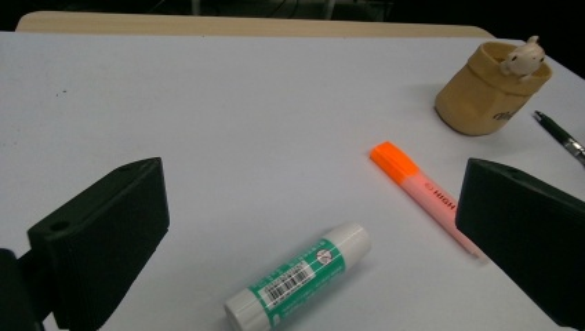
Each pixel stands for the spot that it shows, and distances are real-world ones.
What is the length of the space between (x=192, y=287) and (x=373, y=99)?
27.0 cm

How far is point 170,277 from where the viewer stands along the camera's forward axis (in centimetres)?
17.9

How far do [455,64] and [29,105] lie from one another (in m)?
0.513

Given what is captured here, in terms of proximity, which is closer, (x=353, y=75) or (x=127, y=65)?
(x=127, y=65)

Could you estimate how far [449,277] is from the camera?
0.214 metres

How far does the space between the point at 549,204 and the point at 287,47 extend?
0.366 m

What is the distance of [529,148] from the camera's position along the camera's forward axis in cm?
33.8

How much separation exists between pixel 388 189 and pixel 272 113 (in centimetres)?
13.1

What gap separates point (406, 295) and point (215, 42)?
336mm

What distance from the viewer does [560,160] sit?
1.092 feet

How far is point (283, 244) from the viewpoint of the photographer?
0.680ft

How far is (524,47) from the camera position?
26.5 centimetres

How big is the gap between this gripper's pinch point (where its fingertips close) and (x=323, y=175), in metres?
0.143

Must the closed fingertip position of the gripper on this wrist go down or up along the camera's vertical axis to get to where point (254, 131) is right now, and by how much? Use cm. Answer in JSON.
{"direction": "up", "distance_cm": 3.9}

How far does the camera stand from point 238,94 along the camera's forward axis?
30.6 cm

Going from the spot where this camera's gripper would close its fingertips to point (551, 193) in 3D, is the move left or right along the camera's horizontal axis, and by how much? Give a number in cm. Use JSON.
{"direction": "right", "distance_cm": 4.9}

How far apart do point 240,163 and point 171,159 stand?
0.054 m

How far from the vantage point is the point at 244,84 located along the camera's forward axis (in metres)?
0.319

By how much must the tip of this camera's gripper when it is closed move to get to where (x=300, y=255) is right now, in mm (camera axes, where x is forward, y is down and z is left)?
(68, 47, 5)

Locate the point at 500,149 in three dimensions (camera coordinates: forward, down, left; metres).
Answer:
(0.327, -0.018, -0.228)

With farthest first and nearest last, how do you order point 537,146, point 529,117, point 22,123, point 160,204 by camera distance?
1. point 529,117
2. point 537,146
3. point 22,123
4. point 160,204

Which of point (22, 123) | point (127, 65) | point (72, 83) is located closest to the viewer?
point (22, 123)

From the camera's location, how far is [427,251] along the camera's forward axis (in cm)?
22.4

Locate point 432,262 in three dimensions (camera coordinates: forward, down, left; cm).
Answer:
(22.0, 7.2, -10.3)

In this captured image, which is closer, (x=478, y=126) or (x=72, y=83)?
(x=72, y=83)

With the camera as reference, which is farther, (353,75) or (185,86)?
(353,75)

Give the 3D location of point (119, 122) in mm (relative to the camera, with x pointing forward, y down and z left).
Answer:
(251, -37, 146)
